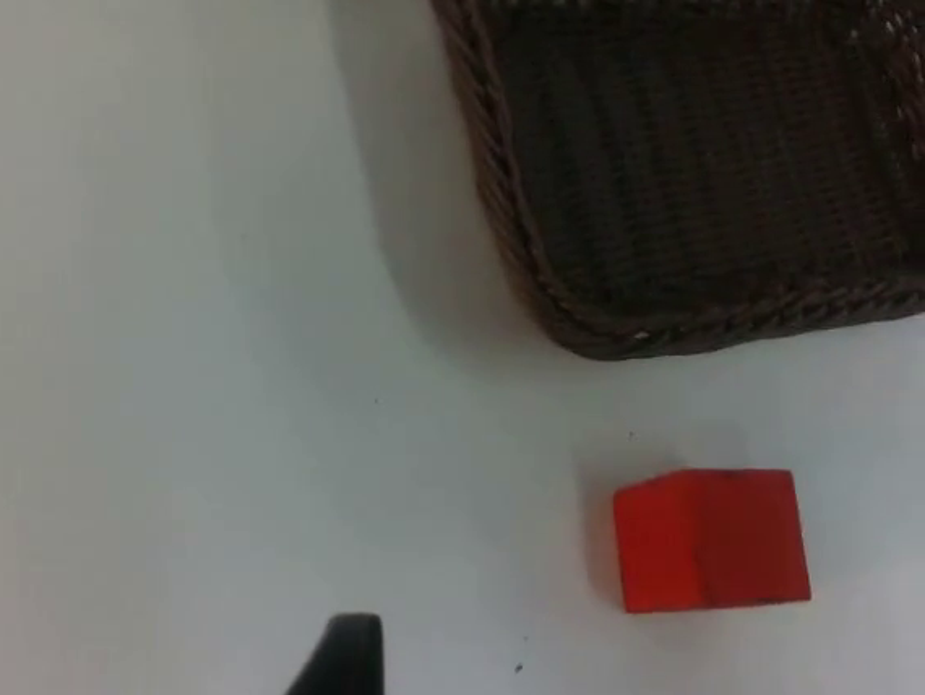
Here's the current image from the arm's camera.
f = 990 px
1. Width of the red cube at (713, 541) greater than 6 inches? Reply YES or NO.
NO
